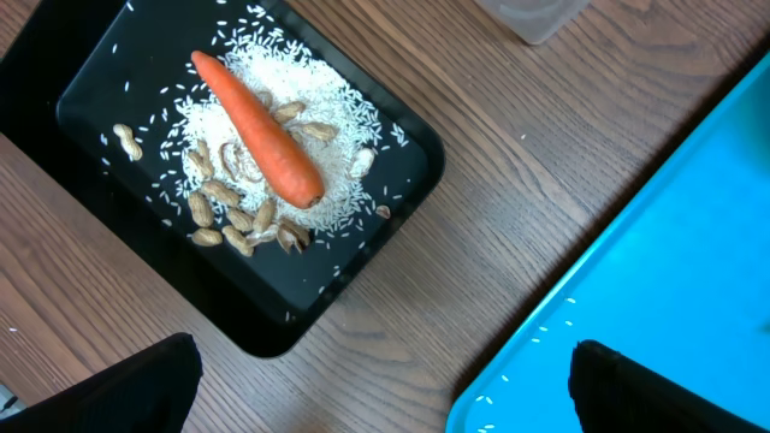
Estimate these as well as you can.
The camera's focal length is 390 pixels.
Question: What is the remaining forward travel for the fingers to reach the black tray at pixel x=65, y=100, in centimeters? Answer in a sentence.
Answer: The along-axis distance from the fingertips to the black tray at pixel x=65, y=100 works out to 22.6cm.

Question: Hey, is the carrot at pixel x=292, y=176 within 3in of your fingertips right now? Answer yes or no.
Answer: no

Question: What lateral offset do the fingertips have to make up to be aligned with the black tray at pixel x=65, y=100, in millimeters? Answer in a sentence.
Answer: The lateral move that lines the hand up with the black tray at pixel x=65, y=100 is 239mm left.

